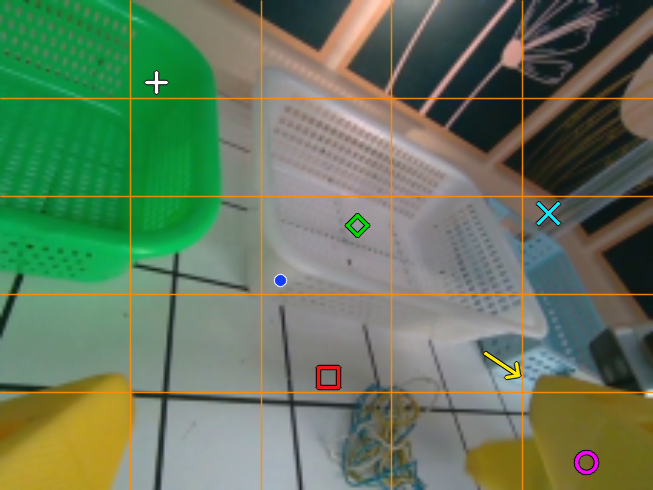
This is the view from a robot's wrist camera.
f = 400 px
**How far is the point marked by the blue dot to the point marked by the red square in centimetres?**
10.7 cm

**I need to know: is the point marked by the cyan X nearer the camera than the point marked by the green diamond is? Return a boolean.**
False

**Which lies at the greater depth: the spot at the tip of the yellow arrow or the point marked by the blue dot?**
The spot at the tip of the yellow arrow

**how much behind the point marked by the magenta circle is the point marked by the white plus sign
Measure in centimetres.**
29.2 cm

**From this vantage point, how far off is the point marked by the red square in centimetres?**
35.8 cm

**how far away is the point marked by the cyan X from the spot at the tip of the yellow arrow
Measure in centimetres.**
46.4 cm

